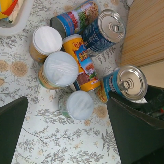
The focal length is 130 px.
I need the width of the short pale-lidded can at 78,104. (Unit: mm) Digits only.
87
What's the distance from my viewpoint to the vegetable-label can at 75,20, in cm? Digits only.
33.1
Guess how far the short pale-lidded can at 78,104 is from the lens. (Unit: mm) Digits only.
297
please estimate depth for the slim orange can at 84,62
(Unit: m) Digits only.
0.325
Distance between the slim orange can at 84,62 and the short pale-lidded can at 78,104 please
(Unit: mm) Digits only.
102
